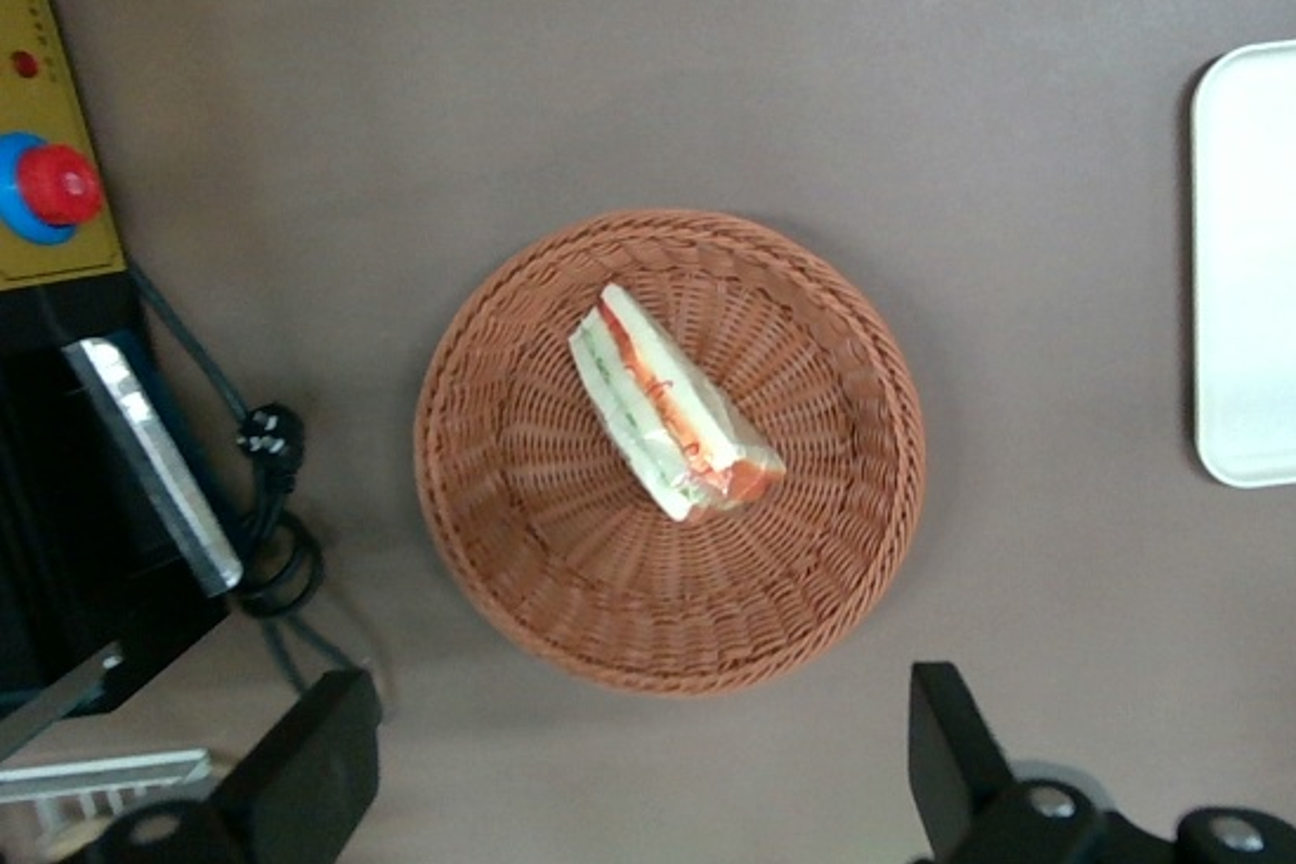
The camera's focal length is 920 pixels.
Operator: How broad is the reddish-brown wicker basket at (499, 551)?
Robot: 28.9 cm
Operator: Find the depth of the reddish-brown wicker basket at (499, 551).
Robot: 55.8 cm
